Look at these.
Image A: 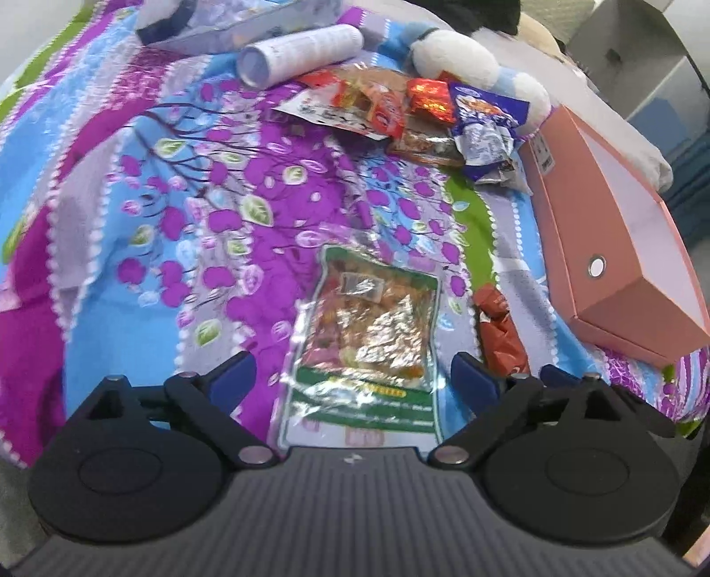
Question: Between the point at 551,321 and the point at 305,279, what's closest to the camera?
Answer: The point at 305,279 is nearer.

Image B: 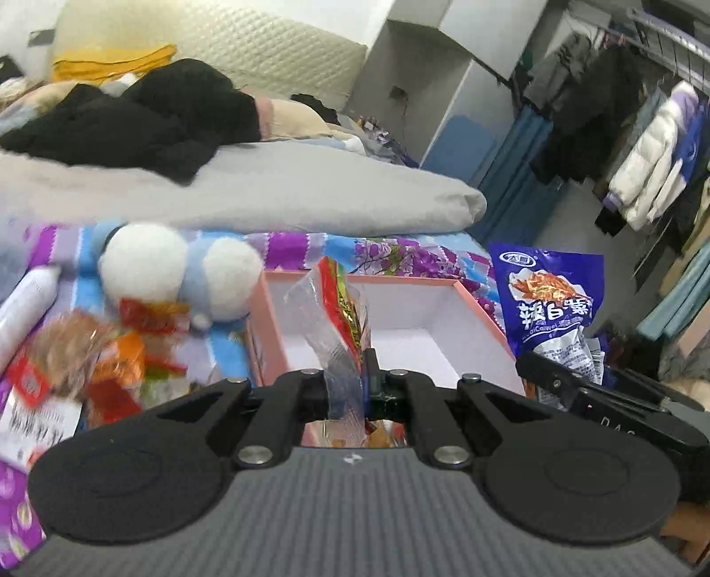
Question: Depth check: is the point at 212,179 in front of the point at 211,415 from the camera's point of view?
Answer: No.

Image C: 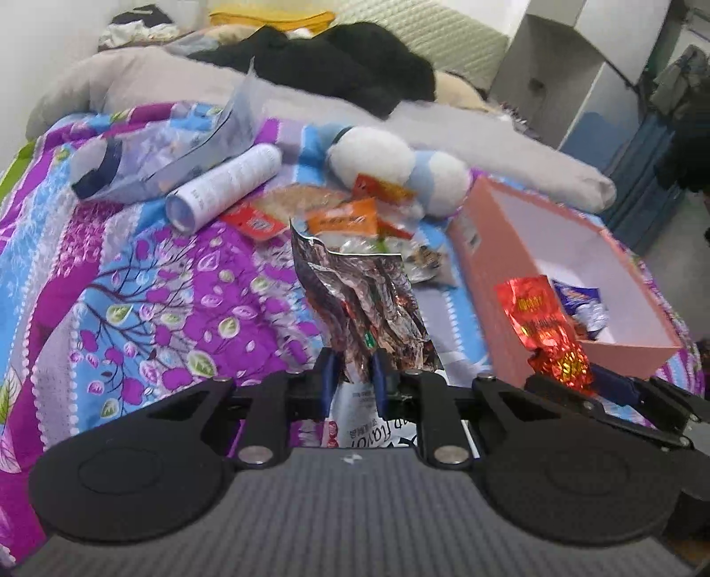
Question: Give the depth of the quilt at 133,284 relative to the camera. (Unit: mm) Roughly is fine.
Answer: Maybe 283 millimeters.

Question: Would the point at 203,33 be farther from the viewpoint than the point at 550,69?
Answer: No.

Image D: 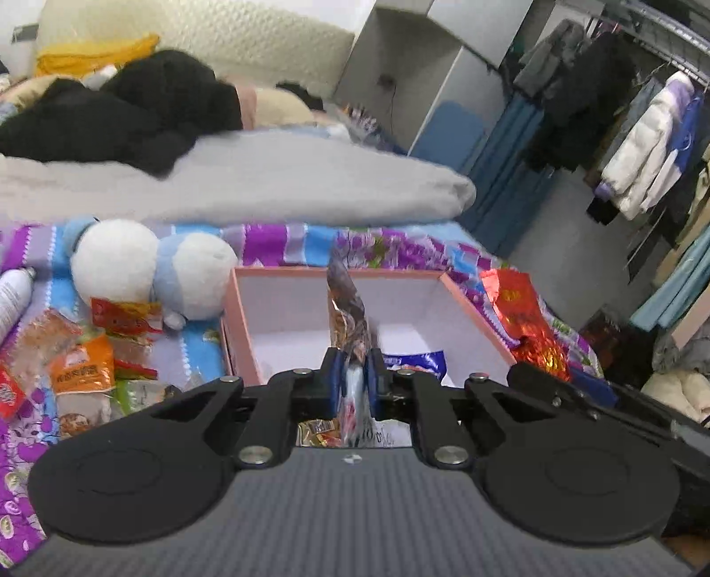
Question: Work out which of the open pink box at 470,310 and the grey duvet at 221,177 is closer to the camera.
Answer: That would be the open pink box.

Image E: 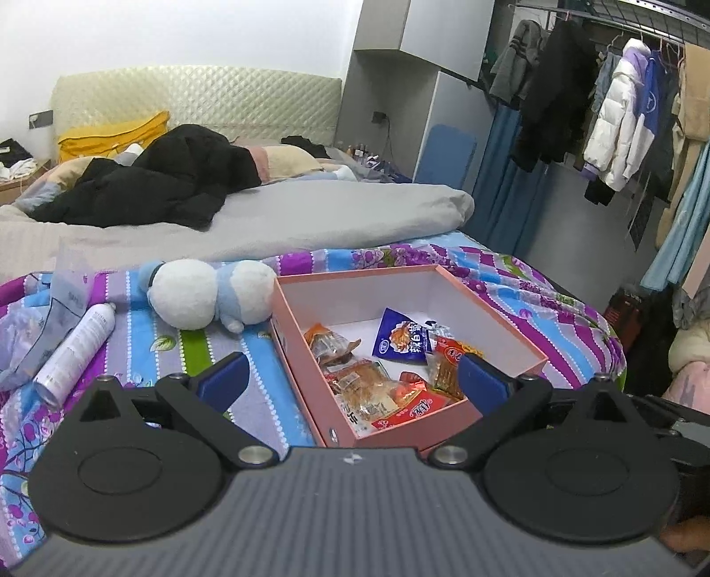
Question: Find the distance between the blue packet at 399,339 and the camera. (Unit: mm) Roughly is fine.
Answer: 595 millimeters from the camera.

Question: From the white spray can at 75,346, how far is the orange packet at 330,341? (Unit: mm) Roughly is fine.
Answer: Roughly 421 millimeters.

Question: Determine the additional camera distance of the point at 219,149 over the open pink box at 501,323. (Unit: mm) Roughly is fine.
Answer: Something like 369 millimeters.

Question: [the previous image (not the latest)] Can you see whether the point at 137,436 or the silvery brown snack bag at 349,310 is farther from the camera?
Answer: It's the silvery brown snack bag at 349,310.

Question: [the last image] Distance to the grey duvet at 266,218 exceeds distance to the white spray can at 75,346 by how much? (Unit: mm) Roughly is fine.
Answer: Roughly 479 millimeters farther from the camera.

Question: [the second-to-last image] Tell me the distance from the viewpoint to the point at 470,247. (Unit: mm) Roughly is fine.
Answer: About 947 millimeters.

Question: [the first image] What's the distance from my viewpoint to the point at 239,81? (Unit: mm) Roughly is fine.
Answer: Depth: 317 millimeters.

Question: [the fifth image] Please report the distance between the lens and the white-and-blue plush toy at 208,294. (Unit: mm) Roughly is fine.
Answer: 508 millimeters, roughly.

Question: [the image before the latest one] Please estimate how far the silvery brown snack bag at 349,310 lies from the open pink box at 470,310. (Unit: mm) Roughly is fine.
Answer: About 374 millimeters apart.

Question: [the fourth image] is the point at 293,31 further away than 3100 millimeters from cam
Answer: No.

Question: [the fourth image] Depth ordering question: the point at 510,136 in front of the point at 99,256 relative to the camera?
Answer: No.

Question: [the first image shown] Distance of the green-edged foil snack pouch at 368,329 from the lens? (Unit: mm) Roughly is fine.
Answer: I'd say 225 millimeters.

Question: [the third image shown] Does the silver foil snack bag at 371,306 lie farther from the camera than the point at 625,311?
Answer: No.

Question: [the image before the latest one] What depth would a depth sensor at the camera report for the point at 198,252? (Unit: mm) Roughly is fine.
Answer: I'd estimate 369 millimeters.

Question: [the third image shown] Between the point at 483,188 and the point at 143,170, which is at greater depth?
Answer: The point at 483,188 is more distant.

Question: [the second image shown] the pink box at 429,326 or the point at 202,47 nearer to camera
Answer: The pink box at 429,326 is the nearer one.

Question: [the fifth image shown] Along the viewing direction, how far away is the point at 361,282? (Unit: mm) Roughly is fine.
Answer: The depth is 599 millimeters.

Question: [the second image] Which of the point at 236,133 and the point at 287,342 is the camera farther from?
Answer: The point at 236,133 is the farther one.

